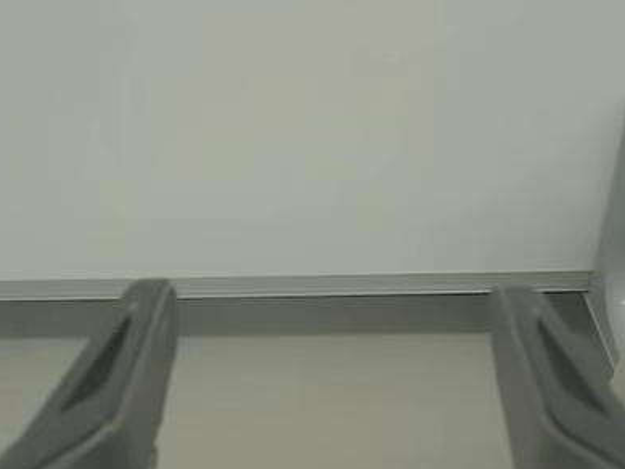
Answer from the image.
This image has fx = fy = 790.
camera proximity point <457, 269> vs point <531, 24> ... Point <531, 24>
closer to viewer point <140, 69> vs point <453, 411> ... Point <140, 69>
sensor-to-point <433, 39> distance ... 49.6 cm
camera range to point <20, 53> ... 50.3 cm
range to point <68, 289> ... 61.7 cm
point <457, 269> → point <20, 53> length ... 34.4 cm
